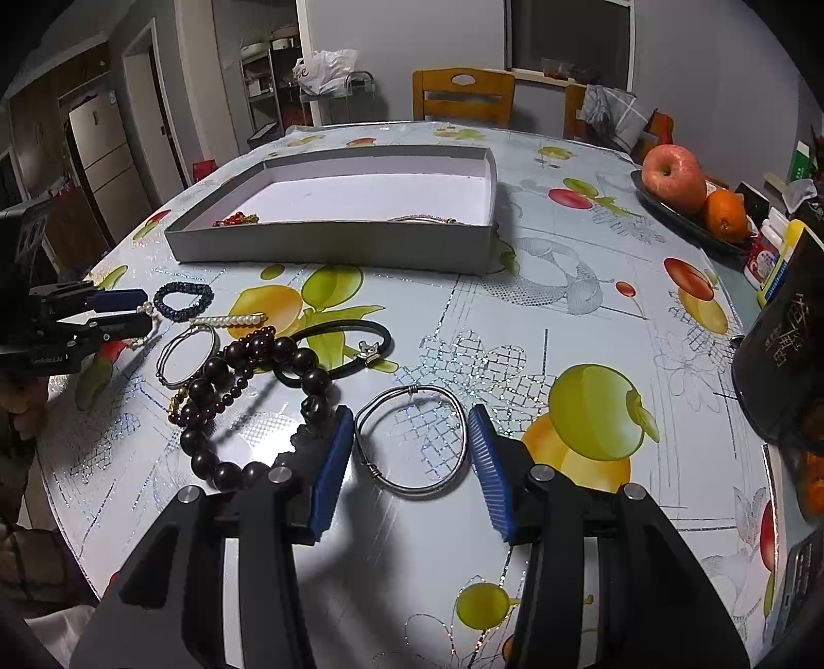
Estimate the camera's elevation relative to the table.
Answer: 0.125 m
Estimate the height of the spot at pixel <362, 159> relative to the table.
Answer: 0.022 m
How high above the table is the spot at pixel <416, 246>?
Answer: 0.021 m
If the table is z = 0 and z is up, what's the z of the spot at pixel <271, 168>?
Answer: 0.021 m
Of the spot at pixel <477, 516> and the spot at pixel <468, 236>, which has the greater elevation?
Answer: the spot at pixel <468, 236>
